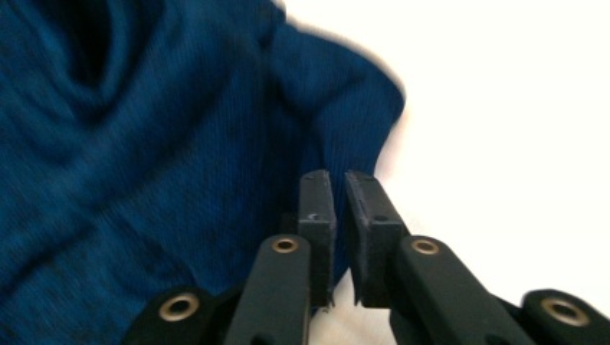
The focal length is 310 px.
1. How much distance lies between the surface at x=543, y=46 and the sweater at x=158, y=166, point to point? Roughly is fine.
~9 inches
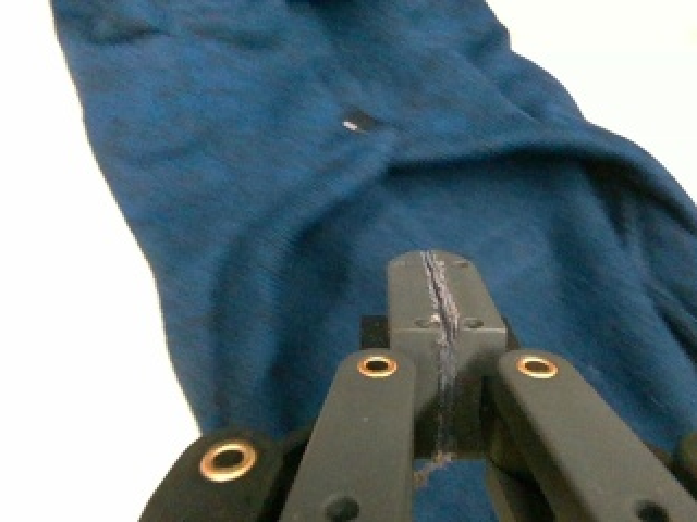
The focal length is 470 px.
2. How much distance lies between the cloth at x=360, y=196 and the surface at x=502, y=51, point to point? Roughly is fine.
~4 inches
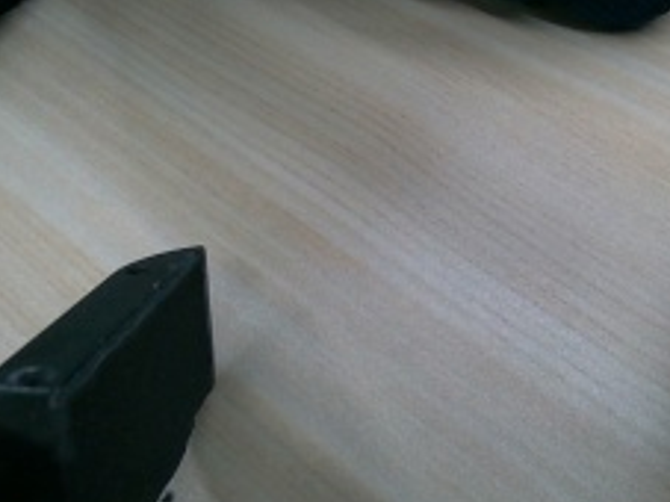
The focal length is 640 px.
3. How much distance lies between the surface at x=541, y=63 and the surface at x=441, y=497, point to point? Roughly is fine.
~3 inches
